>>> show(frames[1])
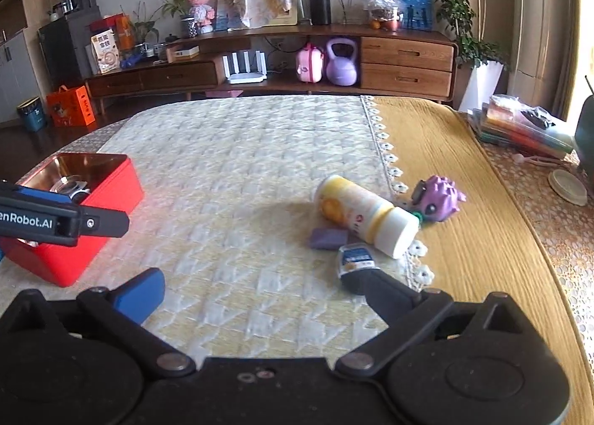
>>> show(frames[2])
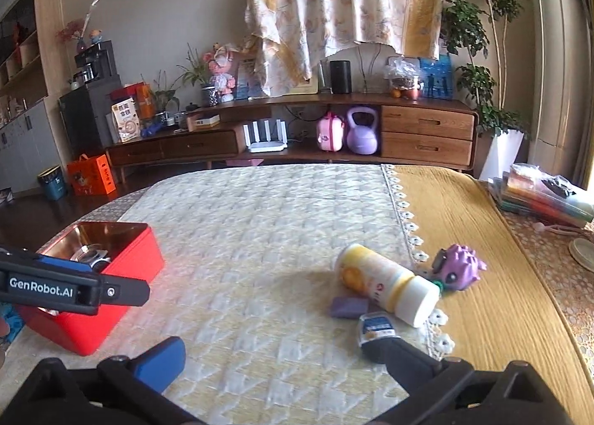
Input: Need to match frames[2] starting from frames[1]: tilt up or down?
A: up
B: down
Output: A
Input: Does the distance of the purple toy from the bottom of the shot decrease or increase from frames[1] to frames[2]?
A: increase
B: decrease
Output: B
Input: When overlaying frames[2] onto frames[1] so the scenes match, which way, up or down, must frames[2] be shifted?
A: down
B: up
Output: B
